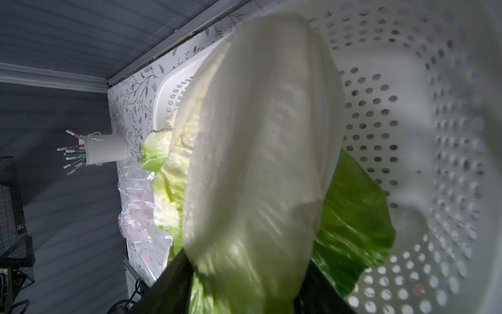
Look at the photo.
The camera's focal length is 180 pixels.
Along the gripper's own axes, the white basket at (391, 62) is offset from the fingertips by 126 mm right, 86 mm up and 106 mm forward.
